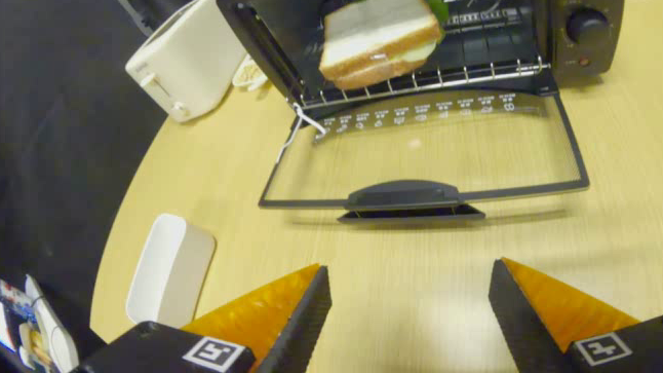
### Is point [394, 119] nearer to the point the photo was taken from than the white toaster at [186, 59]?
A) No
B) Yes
B)

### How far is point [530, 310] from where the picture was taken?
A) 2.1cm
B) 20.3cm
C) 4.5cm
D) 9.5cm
D)

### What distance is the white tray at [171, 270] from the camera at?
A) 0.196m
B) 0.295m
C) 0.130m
B)

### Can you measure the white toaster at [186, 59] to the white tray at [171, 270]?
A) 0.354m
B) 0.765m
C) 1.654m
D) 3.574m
A)

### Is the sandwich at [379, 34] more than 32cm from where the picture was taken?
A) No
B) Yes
A)

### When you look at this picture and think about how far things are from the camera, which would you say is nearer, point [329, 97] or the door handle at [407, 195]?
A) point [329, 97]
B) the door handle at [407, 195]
B)

